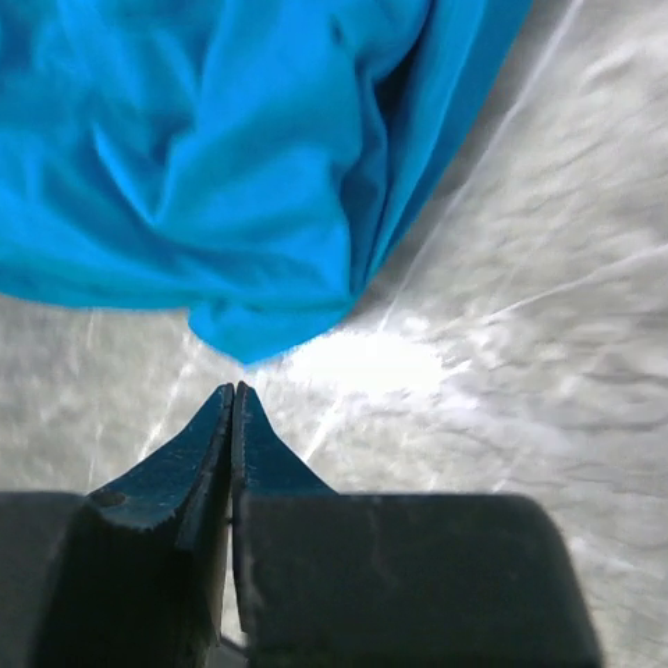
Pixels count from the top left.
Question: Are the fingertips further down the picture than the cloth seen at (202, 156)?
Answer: yes

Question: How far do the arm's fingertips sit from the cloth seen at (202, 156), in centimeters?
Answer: 8.9

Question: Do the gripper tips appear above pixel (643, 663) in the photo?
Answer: yes

